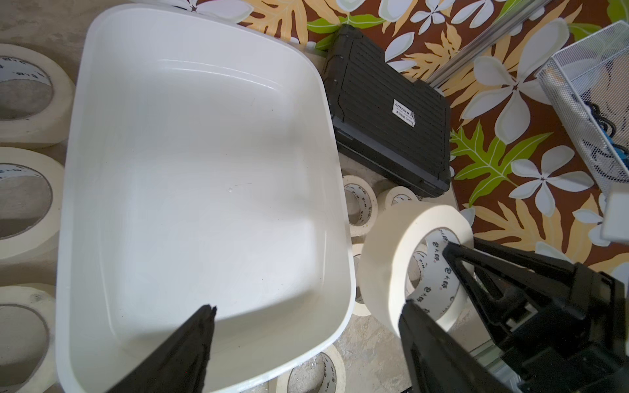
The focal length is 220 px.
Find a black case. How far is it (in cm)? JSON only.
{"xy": [403, 150], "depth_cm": 47.6}
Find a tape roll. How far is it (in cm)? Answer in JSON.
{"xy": [407, 223], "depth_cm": 17.7}
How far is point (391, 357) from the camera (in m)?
0.428
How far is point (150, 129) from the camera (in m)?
0.340
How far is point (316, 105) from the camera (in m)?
0.409
